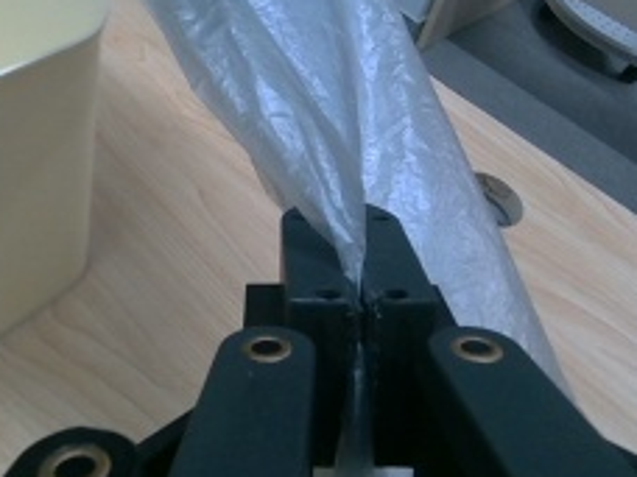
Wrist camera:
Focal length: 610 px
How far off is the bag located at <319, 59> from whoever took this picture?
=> 4.9in
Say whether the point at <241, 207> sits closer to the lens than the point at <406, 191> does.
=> nope
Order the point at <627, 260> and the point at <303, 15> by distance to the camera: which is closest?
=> the point at <303, 15>
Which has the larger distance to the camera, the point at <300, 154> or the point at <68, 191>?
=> the point at <68, 191>
